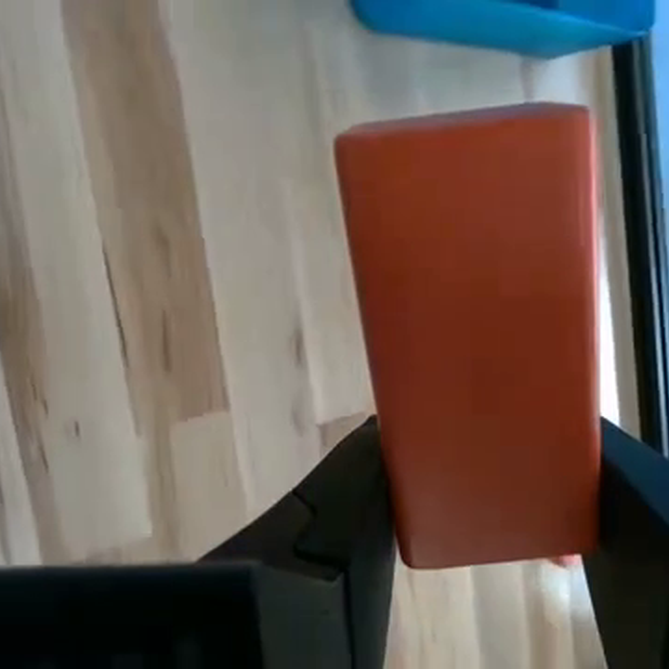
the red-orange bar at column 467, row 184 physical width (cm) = 3.0
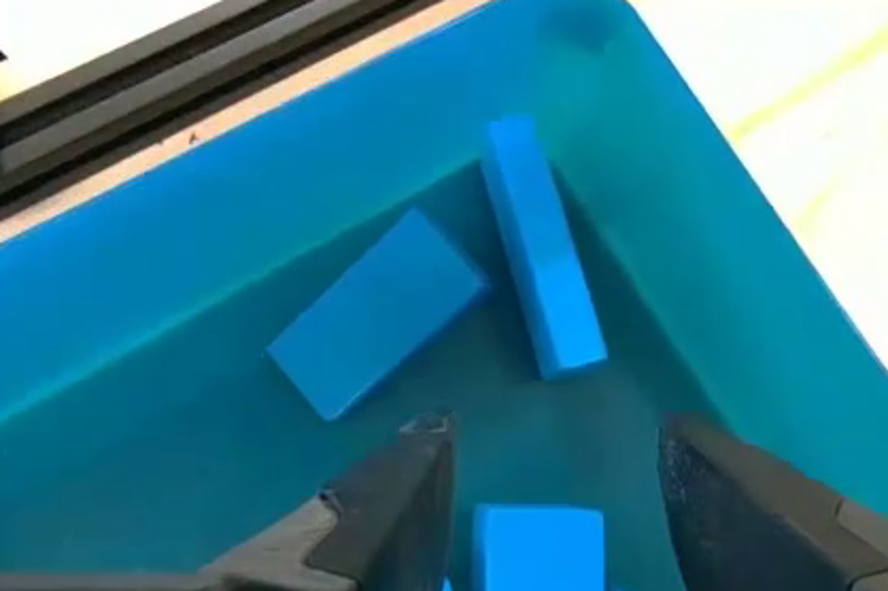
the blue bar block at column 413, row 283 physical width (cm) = 2.9
